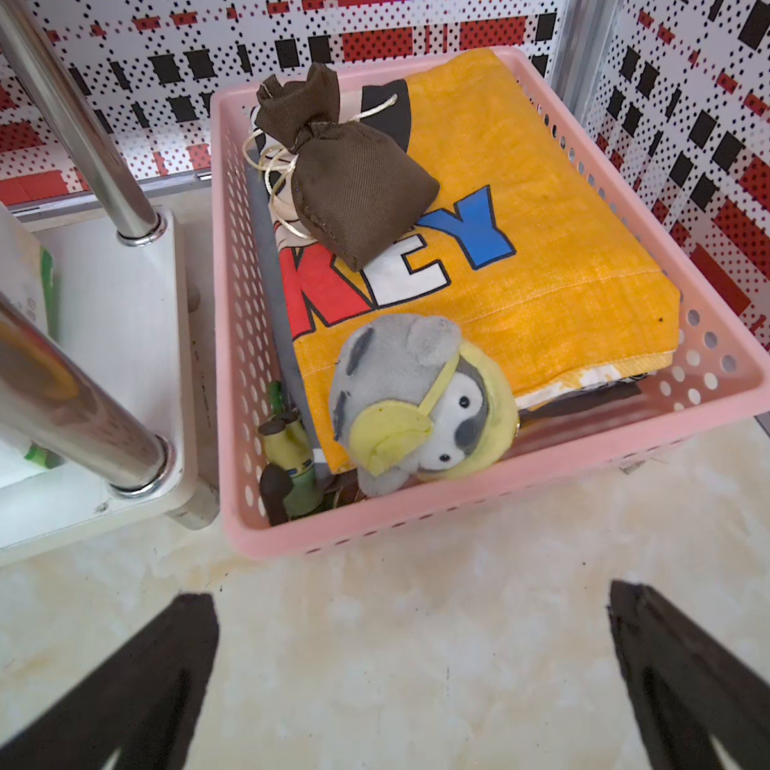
What lateral offset separates the yellow towel located at (519, 258) from the gripper's fingertips?
Options: 6.0cm left | 6.0cm right
Answer:
6.0cm right
State the up/down offset of the yellow towel located at (519, 258) from the gripper's pointing line in the gripper frame.
Options: 3.5cm up | 3.5cm down
Answer:
3.5cm up
What's the z-distance of the pink crate located at (716, 343) from the camera?
Options: 23.4cm | 14.2cm
Answer:
23.4cm
